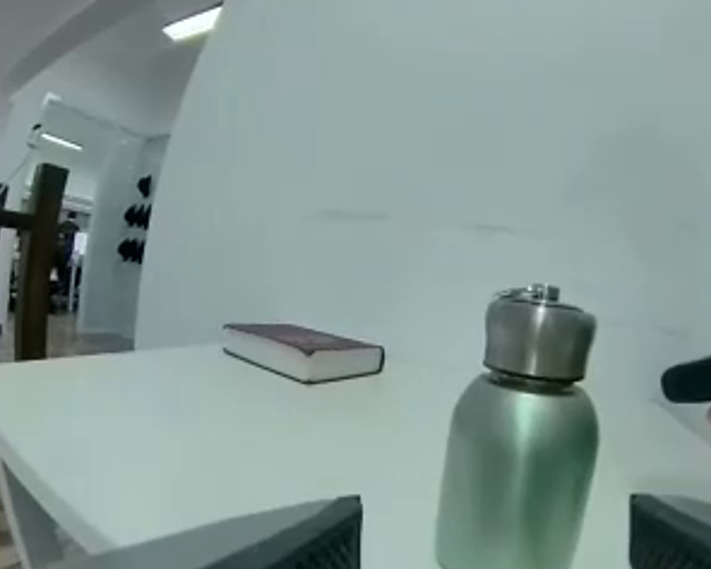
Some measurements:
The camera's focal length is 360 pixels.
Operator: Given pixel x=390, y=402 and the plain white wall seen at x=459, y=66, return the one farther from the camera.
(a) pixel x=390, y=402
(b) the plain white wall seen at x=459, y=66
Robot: b
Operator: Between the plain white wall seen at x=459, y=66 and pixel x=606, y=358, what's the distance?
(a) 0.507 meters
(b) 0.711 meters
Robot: b
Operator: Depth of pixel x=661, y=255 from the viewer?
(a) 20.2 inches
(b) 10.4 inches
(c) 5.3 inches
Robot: a
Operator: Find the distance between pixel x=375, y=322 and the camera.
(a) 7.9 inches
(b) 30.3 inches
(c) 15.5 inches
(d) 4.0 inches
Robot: b
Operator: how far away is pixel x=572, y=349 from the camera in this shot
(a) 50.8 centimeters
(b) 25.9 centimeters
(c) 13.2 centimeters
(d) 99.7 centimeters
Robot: c
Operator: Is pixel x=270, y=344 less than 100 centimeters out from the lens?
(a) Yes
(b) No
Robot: a
